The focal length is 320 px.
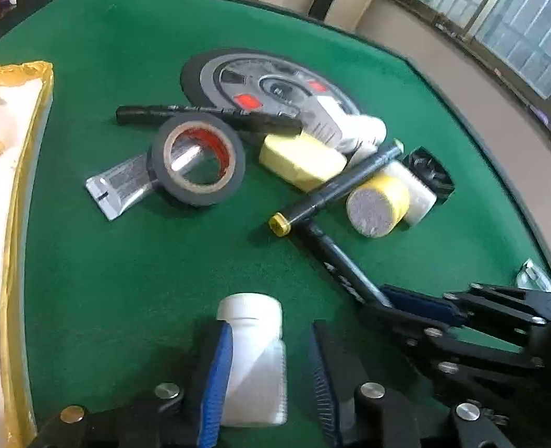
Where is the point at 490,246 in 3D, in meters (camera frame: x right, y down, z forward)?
(0.247, 0.021, 0.309)

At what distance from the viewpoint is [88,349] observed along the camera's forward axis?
4.92 inches

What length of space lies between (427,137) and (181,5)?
0.456 metres

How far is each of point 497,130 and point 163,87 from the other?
1.340 metres

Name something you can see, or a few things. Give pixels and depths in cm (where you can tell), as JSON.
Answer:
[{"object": "tray", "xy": [23, 155], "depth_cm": 12.8}, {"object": "grey disc", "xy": [232, 76], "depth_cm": 32.0}, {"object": "yellow block", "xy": [303, 156], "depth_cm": 23.5}, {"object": "green table", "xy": [117, 243], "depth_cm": 16.4}, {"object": "black tape ring", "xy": [197, 159]}, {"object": "silver tube", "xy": [117, 186], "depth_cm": 17.9}]

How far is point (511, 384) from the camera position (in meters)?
0.102

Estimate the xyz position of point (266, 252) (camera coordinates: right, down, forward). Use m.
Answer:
(-0.006, 0.017, 0.196)

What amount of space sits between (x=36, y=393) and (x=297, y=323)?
0.469ft

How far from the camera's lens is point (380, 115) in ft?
1.293

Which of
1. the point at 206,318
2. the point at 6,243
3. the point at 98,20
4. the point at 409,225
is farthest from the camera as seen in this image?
the point at 98,20

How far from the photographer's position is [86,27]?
31.5 centimetres

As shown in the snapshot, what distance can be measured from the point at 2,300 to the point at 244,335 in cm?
10.1

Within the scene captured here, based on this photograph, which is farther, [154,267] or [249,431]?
[154,267]

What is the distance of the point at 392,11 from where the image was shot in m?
1.589

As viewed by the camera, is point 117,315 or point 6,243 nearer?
point 6,243

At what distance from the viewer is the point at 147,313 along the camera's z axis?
14.8cm

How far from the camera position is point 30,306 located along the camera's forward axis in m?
0.124

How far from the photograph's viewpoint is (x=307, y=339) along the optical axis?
0.170 metres
